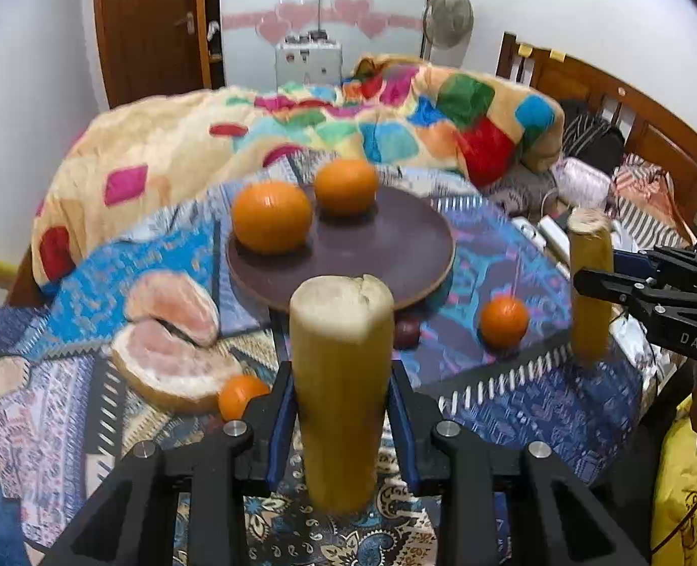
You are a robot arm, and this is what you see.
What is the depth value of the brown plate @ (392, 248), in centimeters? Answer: Maybe 26.9 cm.
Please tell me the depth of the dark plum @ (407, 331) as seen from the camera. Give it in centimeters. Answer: Somewhere near 20.1 cm.
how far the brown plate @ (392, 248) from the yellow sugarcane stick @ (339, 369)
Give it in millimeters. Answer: Approximately 193 mm.
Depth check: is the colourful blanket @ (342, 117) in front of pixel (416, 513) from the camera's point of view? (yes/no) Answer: No.
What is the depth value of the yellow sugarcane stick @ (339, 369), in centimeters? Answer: About 8.8 cm.
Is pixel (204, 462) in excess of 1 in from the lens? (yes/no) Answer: Yes.
